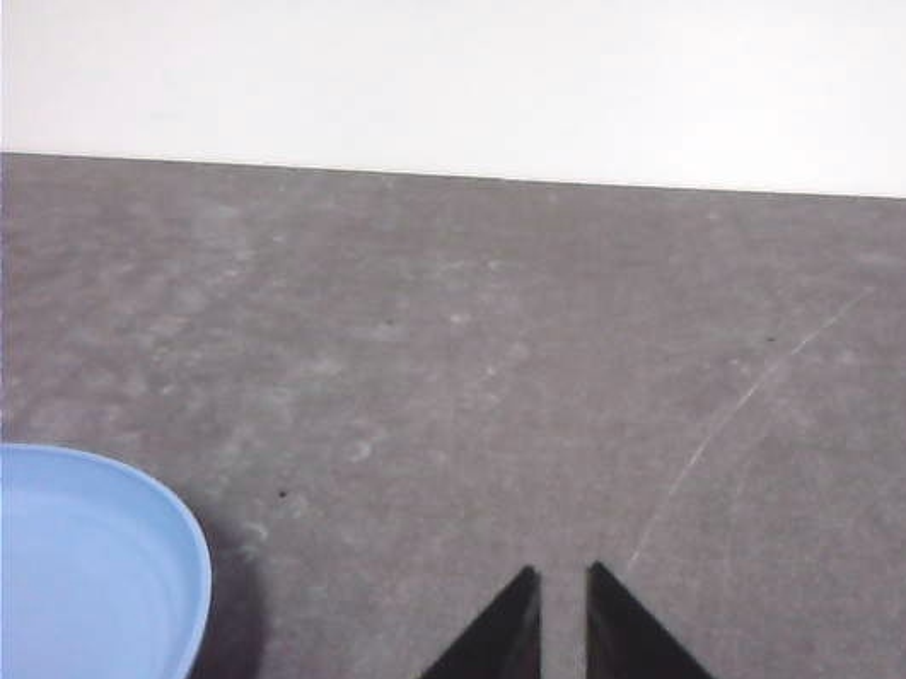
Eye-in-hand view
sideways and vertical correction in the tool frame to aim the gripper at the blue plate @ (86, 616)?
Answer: left by 16.2 cm / down by 9.0 cm
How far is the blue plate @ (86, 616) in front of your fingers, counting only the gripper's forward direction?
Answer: about 11.6 cm
